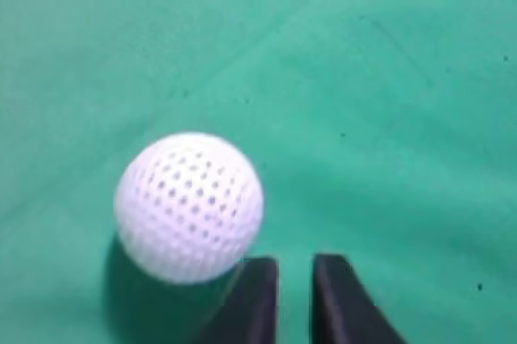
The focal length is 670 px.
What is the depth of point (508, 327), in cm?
20.7
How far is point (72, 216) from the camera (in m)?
0.198
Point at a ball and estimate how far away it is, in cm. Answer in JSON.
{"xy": [189, 207], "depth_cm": 16.2}
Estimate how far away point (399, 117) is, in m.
0.213
